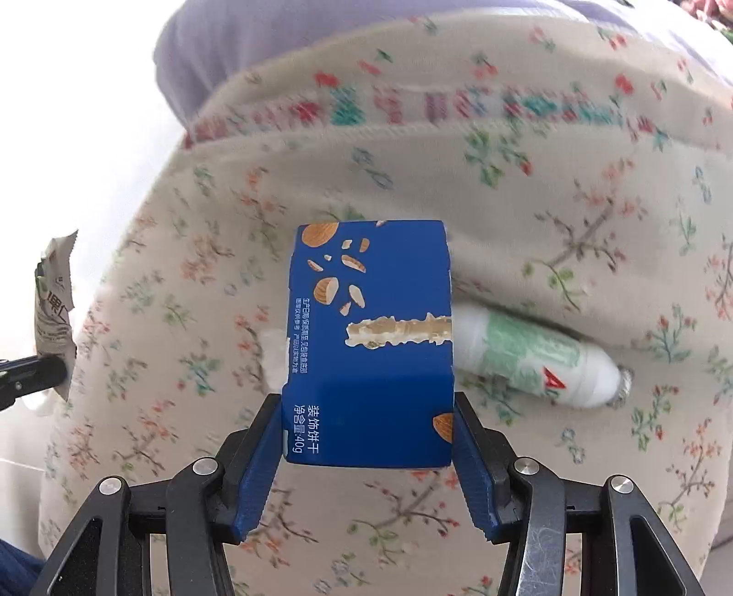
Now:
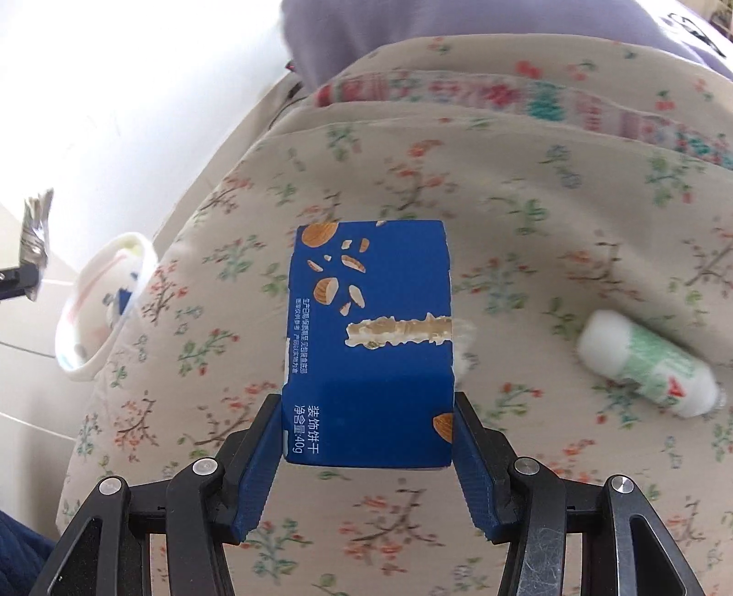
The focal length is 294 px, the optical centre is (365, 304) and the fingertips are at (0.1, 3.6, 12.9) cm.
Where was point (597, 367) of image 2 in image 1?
[459, 363]
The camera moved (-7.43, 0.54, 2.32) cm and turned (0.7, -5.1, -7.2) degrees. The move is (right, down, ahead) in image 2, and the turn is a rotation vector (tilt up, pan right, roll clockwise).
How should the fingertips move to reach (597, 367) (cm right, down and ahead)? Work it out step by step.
Same point in image 1: (459, 363)
Lens distortion: too large to triangulate
Depth by eye ≈ 13.5 cm
Right of the camera ≈ 14.2 cm
Down from the camera ≈ 3.9 cm
Offset = (right, down, depth) - fingertips = (14.2, 3.9, 13.5) - (0.1, 3.6, 12.9) = (14.1, 0.3, 0.6) cm
Would closing now pinch that exact spot? no
